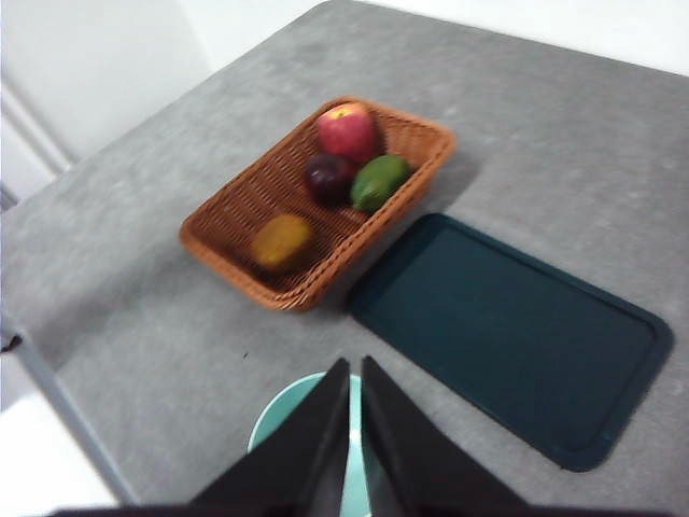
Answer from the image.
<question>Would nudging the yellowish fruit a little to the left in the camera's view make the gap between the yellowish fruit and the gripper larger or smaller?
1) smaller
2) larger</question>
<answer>2) larger</answer>
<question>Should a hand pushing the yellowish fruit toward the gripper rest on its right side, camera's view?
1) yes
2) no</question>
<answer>2) no</answer>
